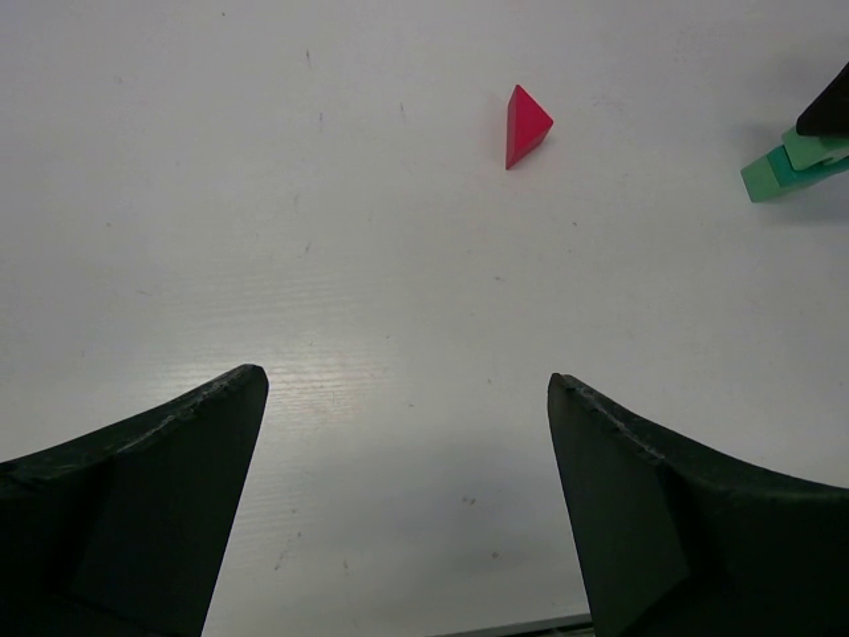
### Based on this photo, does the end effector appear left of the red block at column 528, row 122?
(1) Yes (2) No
1

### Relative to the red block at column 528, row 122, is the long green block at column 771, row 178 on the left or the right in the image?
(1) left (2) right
2

